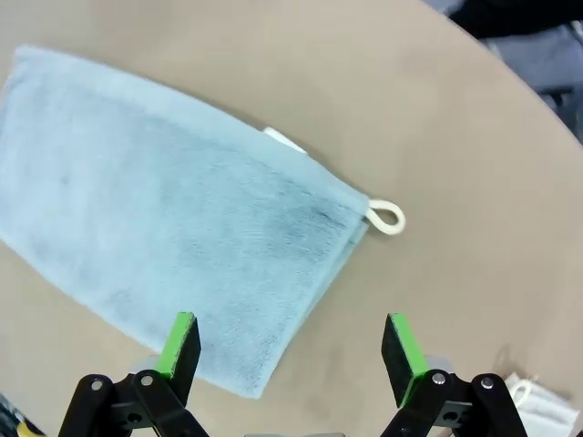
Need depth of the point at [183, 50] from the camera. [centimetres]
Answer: The camera is 20.6 cm from the point at [183, 50].
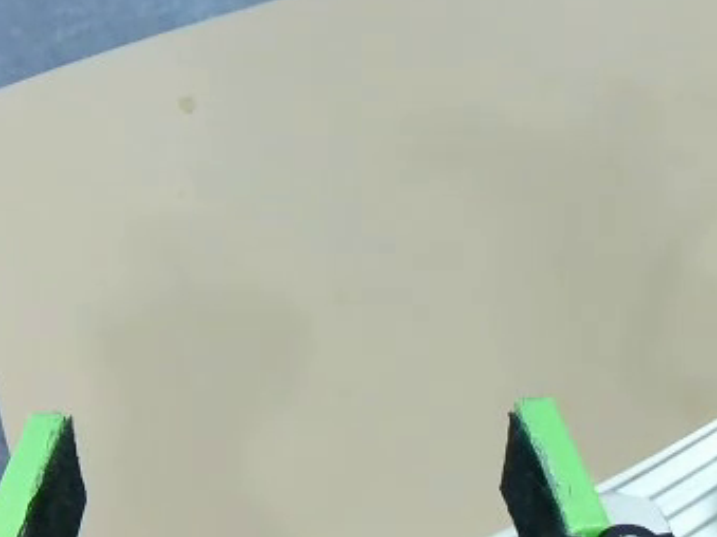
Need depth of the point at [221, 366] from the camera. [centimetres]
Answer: The camera is 66.9 cm from the point at [221, 366].
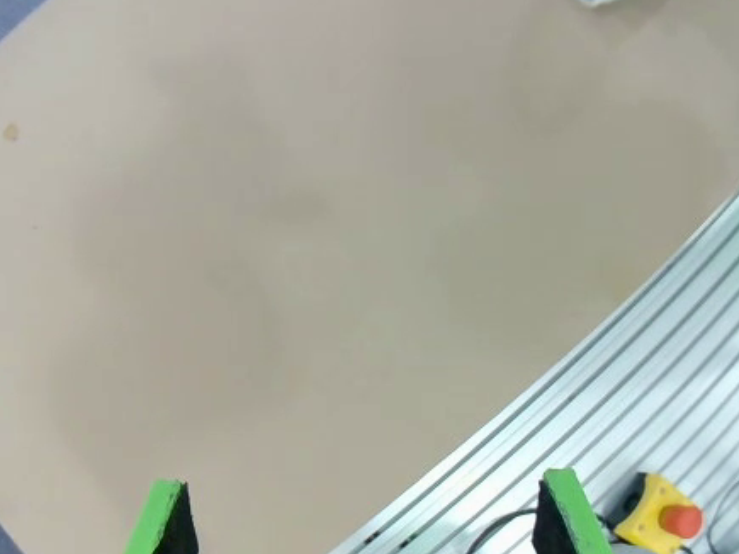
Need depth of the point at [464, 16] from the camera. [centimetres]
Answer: The camera is 54.4 cm from the point at [464, 16].
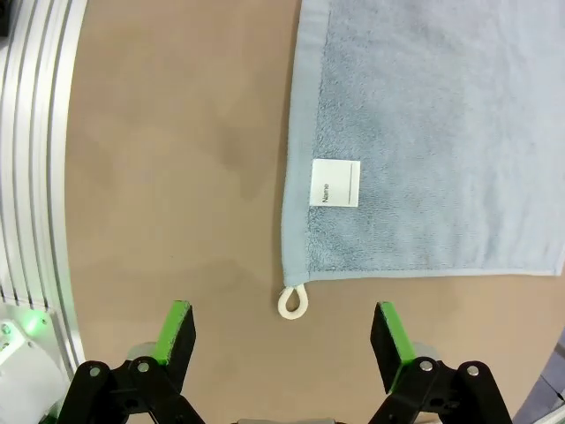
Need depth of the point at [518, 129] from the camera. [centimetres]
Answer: The camera is 22.2 cm from the point at [518, 129].
